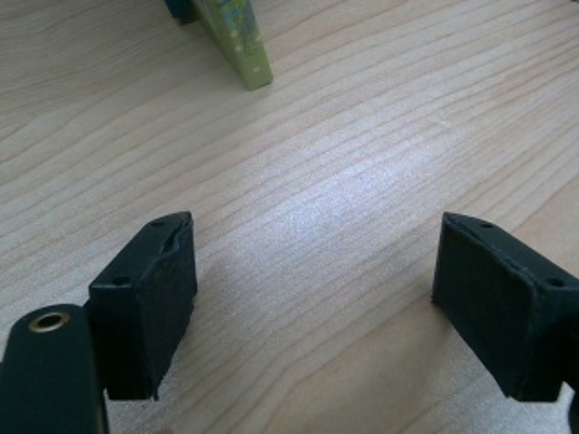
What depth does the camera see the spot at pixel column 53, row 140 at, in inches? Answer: around 5.1in
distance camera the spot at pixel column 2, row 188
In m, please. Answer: around 0.120m
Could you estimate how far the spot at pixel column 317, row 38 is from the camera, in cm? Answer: around 15.8cm
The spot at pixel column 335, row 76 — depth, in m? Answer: around 0.147m
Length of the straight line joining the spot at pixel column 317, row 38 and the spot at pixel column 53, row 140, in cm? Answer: around 10.5cm
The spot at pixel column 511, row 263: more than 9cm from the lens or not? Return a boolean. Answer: false
